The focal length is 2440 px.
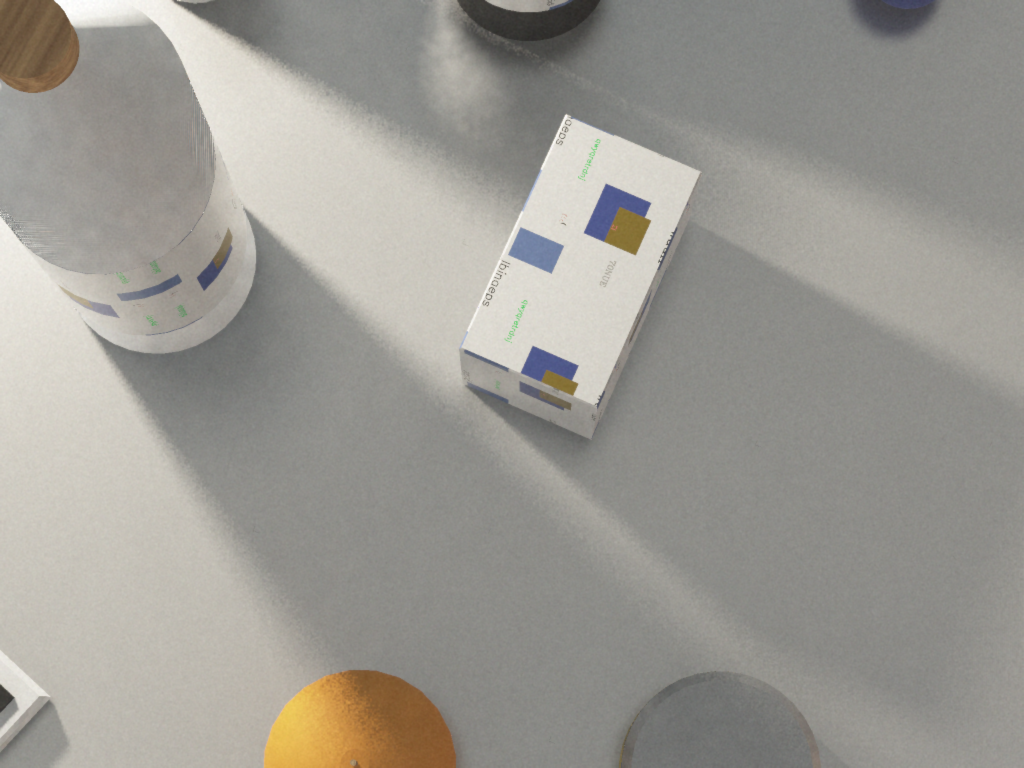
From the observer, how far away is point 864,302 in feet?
3.633

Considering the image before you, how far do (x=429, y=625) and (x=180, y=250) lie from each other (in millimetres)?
220

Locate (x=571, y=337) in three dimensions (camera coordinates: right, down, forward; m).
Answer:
(0.025, -0.019, 1.023)

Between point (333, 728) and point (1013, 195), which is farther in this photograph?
point (1013, 195)

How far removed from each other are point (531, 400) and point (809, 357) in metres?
0.133

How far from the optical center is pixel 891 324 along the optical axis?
3.626 feet

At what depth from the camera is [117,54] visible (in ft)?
2.782

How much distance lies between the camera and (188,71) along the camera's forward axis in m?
1.128

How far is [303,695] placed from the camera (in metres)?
1.020

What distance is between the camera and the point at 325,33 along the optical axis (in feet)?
3.711

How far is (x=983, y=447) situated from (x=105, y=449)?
393 mm

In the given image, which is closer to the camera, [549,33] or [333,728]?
[333,728]

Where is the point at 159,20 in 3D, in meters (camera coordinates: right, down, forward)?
(-0.163, -0.169, 1.132)

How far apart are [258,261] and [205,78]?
91 millimetres

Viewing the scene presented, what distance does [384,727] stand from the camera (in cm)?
100.0

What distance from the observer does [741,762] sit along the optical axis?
3.392ft

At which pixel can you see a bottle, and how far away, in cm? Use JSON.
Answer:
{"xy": [118, 175], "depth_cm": 86.4}

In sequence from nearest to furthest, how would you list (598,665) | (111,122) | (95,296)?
(111,122) → (95,296) → (598,665)
